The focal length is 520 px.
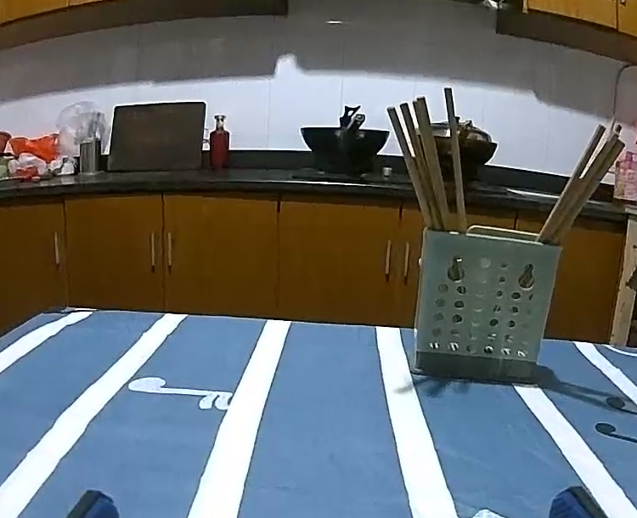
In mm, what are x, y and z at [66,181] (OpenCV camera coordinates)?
(-921, -317, 1757)

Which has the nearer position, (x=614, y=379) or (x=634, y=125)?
(x=614, y=379)

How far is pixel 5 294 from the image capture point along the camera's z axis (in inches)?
67.71

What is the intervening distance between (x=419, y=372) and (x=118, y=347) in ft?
1.03

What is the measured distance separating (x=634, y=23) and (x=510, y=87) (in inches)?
24.68

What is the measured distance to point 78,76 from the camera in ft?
6.98

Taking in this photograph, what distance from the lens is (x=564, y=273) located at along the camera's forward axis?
160.6 cm

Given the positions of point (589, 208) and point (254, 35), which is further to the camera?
point (254, 35)

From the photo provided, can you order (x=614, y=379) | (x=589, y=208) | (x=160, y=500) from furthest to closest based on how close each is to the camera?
(x=589, y=208)
(x=614, y=379)
(x=160, y=500)

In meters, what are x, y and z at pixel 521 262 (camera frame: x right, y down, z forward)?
(0.187, -0.001, 0.460)

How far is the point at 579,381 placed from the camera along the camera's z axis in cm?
49.2

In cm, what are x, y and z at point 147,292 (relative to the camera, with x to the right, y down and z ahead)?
(-57.5, 9.9, 168.8)

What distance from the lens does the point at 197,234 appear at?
1644 mm

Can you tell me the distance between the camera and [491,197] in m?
1.59

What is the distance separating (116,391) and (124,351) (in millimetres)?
97

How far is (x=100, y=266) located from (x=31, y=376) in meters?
1.34

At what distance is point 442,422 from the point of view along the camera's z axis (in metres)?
0.40

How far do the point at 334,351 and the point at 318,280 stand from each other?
1.11 metres

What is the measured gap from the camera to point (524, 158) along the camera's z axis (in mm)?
2093

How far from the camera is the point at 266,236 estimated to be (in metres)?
1.64

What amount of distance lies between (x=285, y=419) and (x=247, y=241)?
50.41 inches

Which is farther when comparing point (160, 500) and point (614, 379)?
point (614, 379)

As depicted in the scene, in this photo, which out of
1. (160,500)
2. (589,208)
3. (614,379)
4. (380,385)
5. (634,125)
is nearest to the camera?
(160,500)
